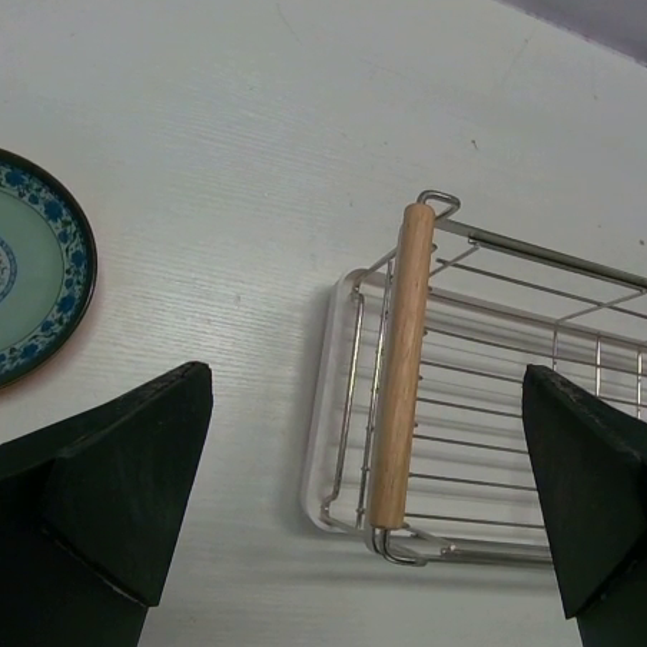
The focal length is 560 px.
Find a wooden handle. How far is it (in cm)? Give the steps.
Pixel: (415, 244)
Edges: (384, 526), (418, 203)
Size in pixels = √((418 − 384)² + (526 − 203)²) = 325 px
Actual size ≈ 14.1 cm
Distance from the camera = focal length × actual size / size in pixels = 560 × 14.1 / 325 = 24.3 cm
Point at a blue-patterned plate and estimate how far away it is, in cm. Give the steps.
Pixel: (15, 236)
Edges: (16, 156), (16, 378)
Size in pixels = 378 − 156 = 222 px
Actual size ≈ 13.3 cm
Distance from the camera = focal length × actual size / size in pixels = 560 × 13.3 / 222 = 33.5 cm
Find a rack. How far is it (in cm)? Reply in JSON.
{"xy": [381, 435], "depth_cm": 23.3}
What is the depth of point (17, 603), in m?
0.073
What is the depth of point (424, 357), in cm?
43.8
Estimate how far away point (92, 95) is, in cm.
38.8
